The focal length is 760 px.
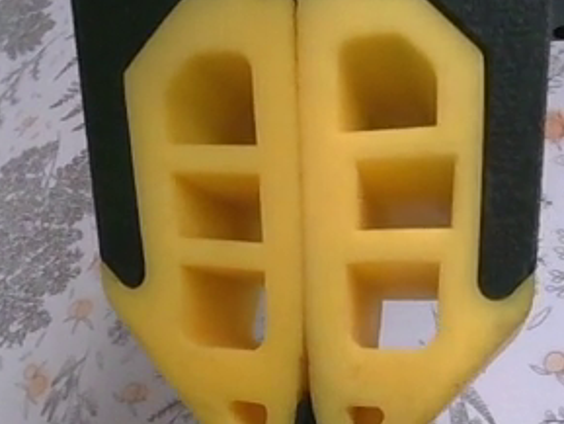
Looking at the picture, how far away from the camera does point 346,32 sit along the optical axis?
8.2cm

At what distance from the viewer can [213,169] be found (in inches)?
3.43

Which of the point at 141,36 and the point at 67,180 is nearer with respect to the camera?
the point at 141,36

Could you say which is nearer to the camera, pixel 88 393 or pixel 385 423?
pixel 385 423

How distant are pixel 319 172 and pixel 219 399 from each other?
0.03m

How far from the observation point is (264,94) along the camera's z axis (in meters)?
0.09

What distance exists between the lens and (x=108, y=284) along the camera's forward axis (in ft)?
0.30

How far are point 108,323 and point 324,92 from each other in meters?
0.35

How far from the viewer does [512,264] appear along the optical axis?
0.262 ft

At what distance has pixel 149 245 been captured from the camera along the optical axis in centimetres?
9.0

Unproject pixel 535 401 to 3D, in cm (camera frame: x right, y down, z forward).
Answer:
(10.4, 7.8, 30.6)

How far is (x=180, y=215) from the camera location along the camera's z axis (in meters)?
0.09

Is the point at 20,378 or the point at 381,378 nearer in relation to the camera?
the point at 381,378

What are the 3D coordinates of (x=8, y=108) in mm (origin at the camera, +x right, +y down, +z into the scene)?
(-200, -75, 561)

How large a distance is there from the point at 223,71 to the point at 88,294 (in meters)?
0.36

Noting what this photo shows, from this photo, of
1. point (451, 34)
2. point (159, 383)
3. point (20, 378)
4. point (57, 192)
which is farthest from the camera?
point (57, 192)

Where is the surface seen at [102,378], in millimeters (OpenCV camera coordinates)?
(-93, 86, 389)

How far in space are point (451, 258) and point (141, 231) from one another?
3.6cm

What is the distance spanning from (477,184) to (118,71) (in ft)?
0.14

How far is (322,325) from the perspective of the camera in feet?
0.28

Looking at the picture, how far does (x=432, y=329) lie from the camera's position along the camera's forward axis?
0.34m

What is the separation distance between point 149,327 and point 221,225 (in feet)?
0.05

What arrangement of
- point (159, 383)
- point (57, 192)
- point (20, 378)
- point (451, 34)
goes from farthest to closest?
point (57, 192) → point (20, 378) → point (159, 383) → point (451, 34)
